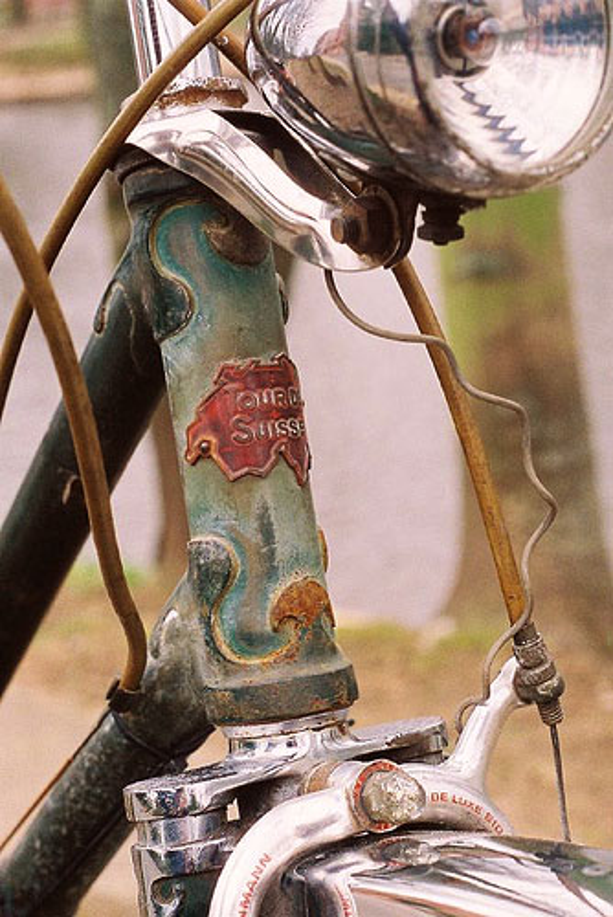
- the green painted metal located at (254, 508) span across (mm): 30
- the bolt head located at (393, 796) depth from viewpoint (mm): 608
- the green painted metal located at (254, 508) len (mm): 151
